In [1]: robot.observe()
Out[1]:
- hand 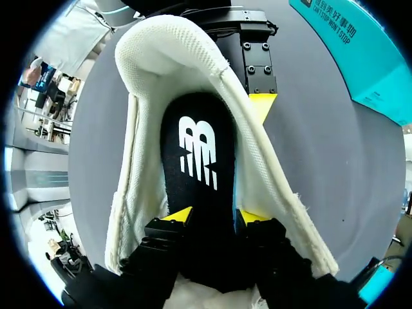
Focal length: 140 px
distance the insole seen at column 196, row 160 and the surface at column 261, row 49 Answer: 10.1 cm
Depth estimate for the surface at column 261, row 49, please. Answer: 7.0 cm
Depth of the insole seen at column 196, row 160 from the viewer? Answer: 10.6 cm
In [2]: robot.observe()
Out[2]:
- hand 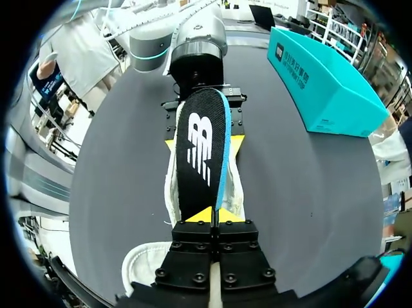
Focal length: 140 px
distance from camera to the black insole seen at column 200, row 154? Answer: 10.6 cm
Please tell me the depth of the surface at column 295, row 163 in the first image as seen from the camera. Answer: 12.4 cm
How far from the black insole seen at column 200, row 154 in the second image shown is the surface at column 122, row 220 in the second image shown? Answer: 22.7 cm
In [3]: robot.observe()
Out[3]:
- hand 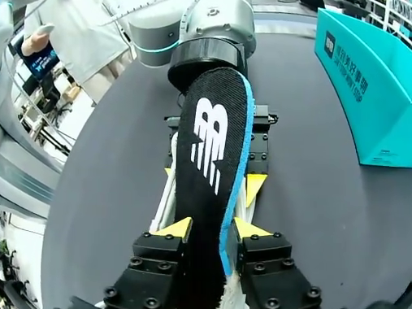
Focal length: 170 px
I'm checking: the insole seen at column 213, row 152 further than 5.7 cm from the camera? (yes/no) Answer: yes
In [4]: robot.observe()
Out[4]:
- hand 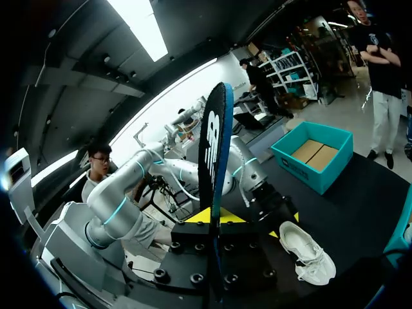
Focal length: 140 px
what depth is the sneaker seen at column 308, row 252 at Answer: 27.8 cm
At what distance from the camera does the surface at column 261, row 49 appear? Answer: 313.7 cm
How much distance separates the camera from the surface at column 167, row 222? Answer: 232.7 cm
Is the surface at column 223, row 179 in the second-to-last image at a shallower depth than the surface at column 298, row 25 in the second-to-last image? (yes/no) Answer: yes
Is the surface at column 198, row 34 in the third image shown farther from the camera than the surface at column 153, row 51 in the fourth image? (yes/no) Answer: no
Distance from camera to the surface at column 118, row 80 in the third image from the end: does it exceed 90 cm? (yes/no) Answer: no
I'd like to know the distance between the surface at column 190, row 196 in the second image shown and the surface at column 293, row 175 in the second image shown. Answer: 18.7 cm
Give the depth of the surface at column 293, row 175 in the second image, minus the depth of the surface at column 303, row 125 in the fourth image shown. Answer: -49.5 cm
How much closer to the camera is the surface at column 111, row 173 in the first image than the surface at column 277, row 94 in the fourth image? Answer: 389.2 cm
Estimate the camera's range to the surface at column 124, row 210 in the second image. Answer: 20.1 cm
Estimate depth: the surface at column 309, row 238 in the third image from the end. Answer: 16.1 cm
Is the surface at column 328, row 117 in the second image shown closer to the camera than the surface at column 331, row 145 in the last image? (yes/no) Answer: yes
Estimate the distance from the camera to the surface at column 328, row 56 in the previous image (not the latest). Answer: 26.4 cm
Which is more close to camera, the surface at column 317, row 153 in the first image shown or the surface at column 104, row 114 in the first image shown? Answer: the surface at column 317, row 153 in the first image shown
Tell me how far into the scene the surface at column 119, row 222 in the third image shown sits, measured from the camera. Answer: 23.4 cm
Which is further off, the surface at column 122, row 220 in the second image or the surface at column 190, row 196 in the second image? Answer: the surface at column 122, row 220 in the second image
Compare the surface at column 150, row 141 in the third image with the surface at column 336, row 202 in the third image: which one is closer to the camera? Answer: the surface at column 336, row 202 in the third image
